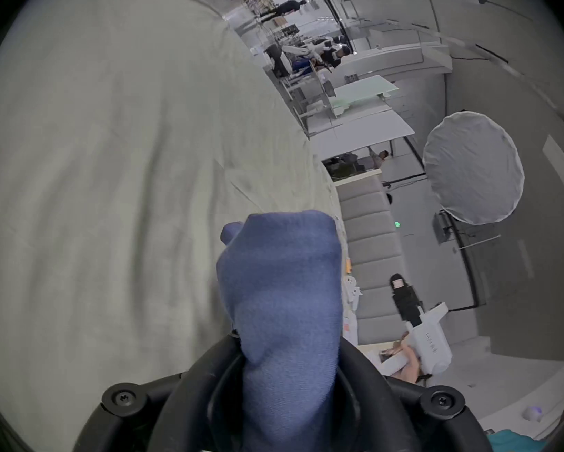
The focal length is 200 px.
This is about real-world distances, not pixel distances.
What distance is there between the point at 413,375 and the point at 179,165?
0.538 meters

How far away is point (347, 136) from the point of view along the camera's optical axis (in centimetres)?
299.9

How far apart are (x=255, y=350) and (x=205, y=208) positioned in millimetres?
217

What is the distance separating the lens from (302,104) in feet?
14.330

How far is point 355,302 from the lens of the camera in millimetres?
957

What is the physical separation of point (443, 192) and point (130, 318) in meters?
1.809

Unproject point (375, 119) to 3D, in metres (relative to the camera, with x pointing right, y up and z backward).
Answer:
(1.629, 1.902, -2.908)

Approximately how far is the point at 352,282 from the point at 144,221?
3.150 feet

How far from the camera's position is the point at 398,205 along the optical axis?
6.684 meters

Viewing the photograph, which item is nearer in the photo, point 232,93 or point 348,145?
point 232,93

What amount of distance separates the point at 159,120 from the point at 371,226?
1231 mm

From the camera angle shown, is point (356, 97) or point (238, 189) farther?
point (356, 97)

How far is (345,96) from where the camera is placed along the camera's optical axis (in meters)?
3.358

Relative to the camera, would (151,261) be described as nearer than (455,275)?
Yes

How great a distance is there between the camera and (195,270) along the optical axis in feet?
0.692

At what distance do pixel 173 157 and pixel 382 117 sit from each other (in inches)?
146.35

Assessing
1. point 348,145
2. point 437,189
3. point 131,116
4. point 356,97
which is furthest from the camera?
point 356,97

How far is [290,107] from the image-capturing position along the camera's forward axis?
3.332 meters

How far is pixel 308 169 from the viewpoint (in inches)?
33.21

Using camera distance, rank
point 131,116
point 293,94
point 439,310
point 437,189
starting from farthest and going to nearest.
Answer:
point 293,94, point 437,189, point 439,310, point 131,116

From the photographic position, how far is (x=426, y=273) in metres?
5.082

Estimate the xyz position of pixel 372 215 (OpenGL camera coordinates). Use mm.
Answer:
(598, 76, -1207)

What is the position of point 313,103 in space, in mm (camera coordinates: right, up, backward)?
(810, 3204, -4447)
